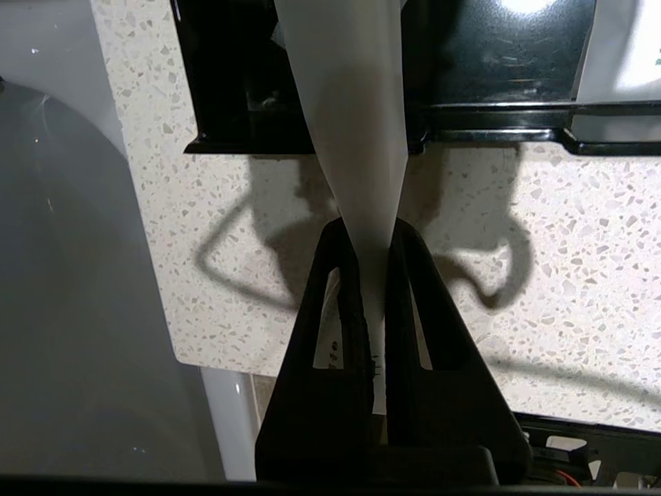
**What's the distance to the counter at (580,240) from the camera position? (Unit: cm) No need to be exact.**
19 centimetres

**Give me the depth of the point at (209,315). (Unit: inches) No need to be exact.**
10 inches

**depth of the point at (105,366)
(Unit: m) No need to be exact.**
1.19 metres

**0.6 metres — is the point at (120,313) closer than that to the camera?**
no

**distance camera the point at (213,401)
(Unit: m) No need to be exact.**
0.65 metres

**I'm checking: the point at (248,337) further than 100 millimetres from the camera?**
yes

